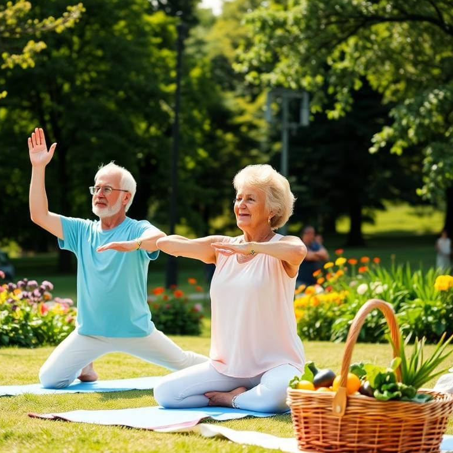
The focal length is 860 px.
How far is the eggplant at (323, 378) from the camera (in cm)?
485.2
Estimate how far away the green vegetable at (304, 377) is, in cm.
502.3
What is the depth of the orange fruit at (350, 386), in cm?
465.2
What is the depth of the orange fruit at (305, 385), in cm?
488.3
